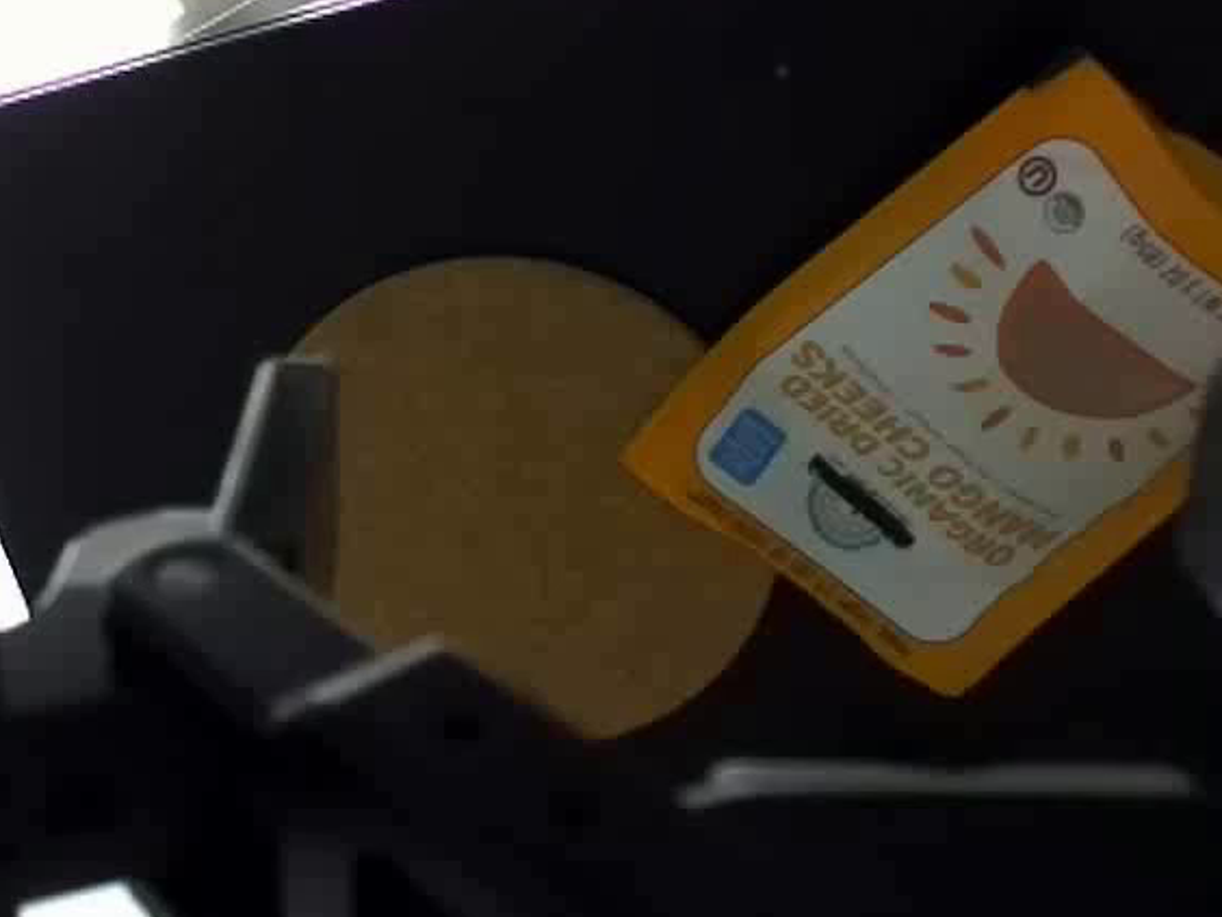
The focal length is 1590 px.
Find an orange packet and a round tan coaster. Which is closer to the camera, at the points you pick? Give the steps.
Orange packet: pixel (921, 434), depth ≈ 48.6 cm
Round tan coaster: pixel (497, 543), depth ≈ 53.5 cm
Compare the depths: 48.6 < 53.5
Closer: orange packet
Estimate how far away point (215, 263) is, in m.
0.533
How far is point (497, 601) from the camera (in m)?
0.542
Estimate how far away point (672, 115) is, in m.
0.489
